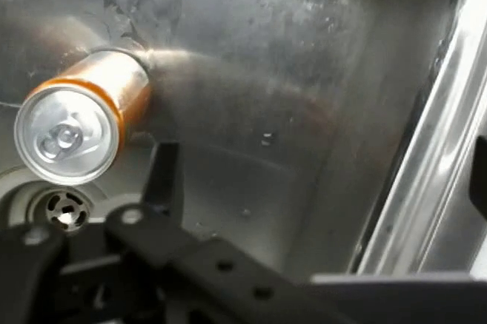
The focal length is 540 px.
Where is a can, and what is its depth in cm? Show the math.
Position in the image: (81, 113)
Edge pixels: (39, 86), (124, 141)
Span in the image = √((124 − 39)² + (141 − 86)²) = 101 px
True span ≈ 5.0 cm
Distance = focal length × true span ÷ span in the image = 540 × 5.0 ÷ 101 = 26.7 cm
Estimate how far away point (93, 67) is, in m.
0.308
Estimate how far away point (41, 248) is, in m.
0.104
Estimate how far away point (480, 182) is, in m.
0.155
